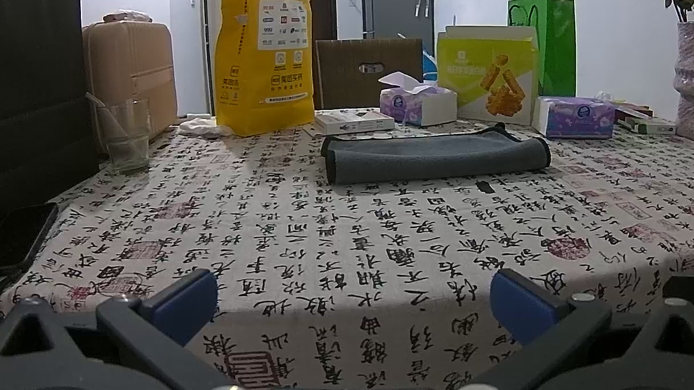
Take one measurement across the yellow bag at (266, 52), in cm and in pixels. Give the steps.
Real size ≈ 18.9 cm
Endpoints: (215, 54), (311, 51)
Size in pixels = √((311 - 215)² + (54 - 51)²) = 96 px
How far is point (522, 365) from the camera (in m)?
0.07
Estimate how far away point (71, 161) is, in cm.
52.6
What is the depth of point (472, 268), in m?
0.32
